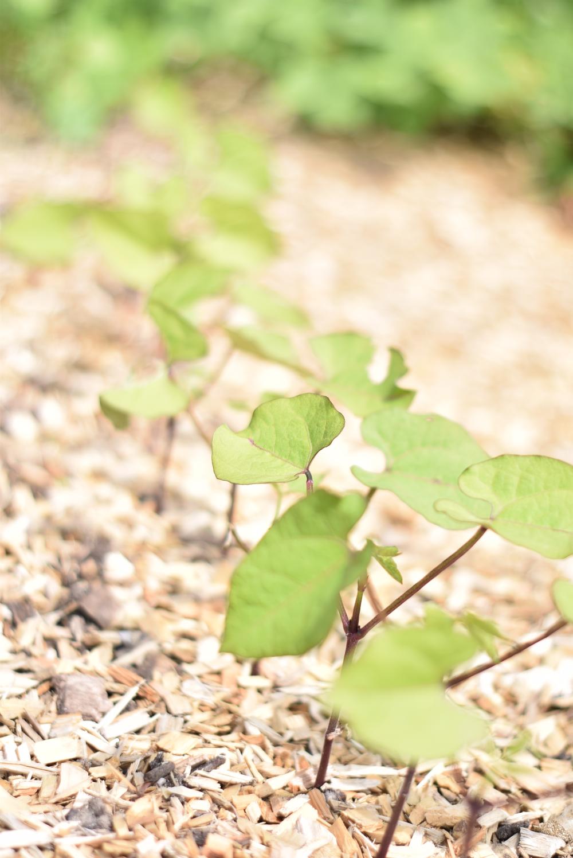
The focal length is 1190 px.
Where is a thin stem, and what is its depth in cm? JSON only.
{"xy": [346, 660], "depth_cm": 38.0}
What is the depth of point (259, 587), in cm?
33.6
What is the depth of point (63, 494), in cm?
54.7
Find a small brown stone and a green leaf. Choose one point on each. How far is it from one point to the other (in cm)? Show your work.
Small brown stone: pixel (81, 695), depth ≈ 42.8 cm
Green leaf: pixel (295, 578), depth ≈ 33.8 cm
Gap across the image ≈ 9.4 cm
Depth gap = 42.8 - 33.8 = 9.0 cm
Straight-line distance = sqrt(gap across the image^2 + depth gap^2) = sqrt(9.4^2 + 9.0^2) = 13.0 cm
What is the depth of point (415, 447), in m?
0.395
